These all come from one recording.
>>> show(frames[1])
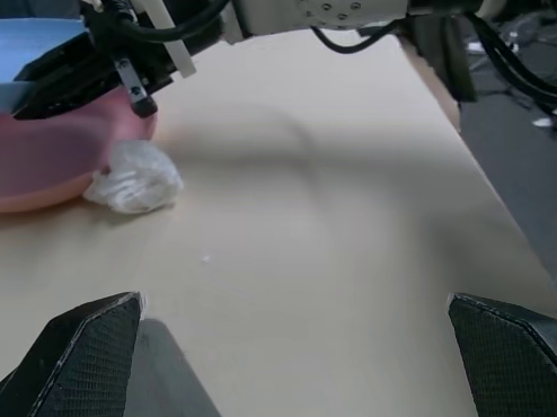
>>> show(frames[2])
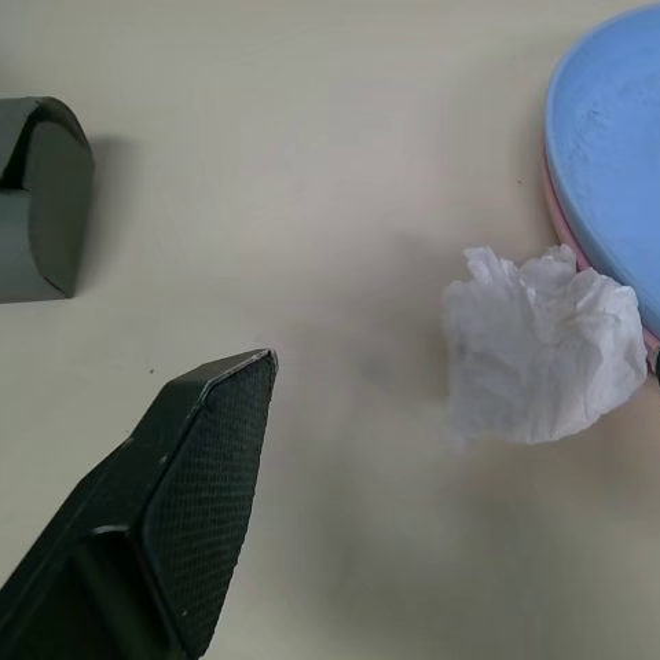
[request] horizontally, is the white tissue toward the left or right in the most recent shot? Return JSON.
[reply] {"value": "right"}
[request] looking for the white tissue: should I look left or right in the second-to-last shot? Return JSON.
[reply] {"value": "left"}
